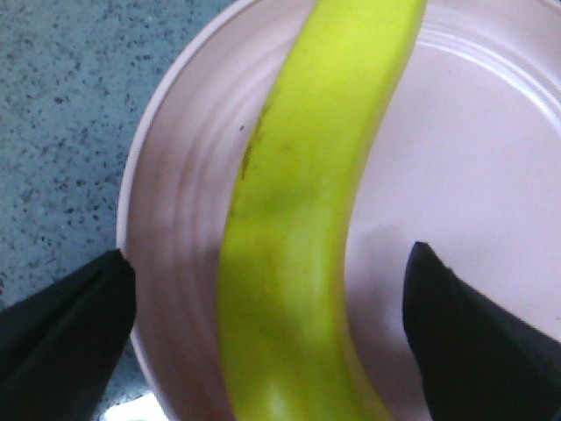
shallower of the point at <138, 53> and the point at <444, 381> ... the point at <444, 381>
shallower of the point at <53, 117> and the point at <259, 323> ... the point at <259, 323>
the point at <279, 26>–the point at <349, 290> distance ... 10 cm
